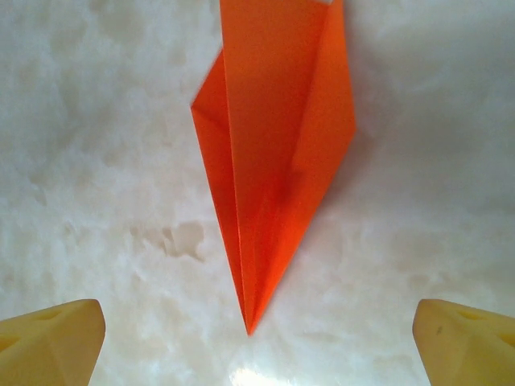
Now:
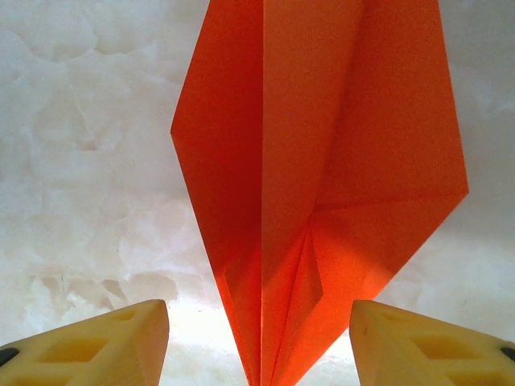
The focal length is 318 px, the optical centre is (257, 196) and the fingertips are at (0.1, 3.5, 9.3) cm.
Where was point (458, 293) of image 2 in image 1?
[388, 230]
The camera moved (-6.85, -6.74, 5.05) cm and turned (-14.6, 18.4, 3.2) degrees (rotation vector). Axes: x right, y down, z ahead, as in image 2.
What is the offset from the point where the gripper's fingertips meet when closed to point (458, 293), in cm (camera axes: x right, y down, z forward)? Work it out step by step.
In image 1: (388, 230)
Lens distortion: small
With the camera's turn undone = (388, 230) rotated by (14.6, -18.4, -3.2) degrees = (279, 144)
Shift in x = 279 - 458 = -179 px
Pixels from centre = 279 - 257 = 22 px
Depth = (focal length * move right - pixels from centre * move ahead) / shift = (318 * (-6.85) - 22 * 5.05) / (-179) = (-2178.3 - 111.1) / (-179) = -2289.4 / (-179) = 12.8 cm
Right of the camera = (x - centre x) * depth / focal length = (458 - 257) * 12.8 / 318 = 8.1 cm
Down from the camera = (y - centre y) * depth / focal length = (293 - 196) * 12.8 / 318 = 3.9 cm
Offset = (right, down, depth) - fingertips = (8.1, 3.9, 12.8) - (0.1, 3.5, 9.3) = (8.0, 0.4, 3.5) cm
If I closed now, would that point be between the fingertips? no
